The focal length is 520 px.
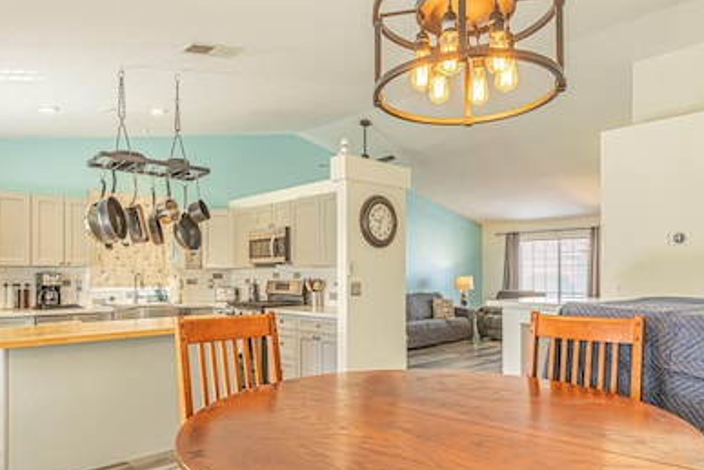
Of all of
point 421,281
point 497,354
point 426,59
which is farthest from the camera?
point 421,281

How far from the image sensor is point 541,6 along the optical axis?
3284mm

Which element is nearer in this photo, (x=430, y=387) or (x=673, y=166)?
(x=430, y=387)

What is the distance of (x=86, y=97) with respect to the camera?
4.21m

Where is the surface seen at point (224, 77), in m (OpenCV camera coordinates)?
(-0.97, -1.20, 4.15)

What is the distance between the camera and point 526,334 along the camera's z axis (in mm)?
3994

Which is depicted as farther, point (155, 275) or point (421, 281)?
point (421, 281)

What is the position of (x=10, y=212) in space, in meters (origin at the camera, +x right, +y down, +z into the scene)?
(-3.25, -0.20, 5.13)

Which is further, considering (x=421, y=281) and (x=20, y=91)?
(x=421, y=281)

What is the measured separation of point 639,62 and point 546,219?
5.99 m

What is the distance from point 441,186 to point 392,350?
477 cm

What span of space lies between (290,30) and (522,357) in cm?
293

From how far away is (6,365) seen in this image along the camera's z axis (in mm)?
2903

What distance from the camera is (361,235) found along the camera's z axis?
4.75 meters

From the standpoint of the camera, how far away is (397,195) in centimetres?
517

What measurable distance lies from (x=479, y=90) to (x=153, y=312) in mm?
5032

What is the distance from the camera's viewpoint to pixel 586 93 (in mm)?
5186

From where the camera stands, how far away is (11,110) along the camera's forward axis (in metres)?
4.30

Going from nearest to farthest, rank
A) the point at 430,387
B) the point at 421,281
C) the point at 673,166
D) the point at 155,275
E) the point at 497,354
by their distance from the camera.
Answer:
the point at 430,387 < the point at 673,166 < the point at 155,275 < the point at 497,354 < the point at 421,281

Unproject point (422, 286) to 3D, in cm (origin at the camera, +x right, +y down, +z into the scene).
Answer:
(133, 99, 956)

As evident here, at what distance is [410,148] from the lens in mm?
7845

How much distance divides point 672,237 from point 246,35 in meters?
3.16

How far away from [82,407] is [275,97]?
3044 mm
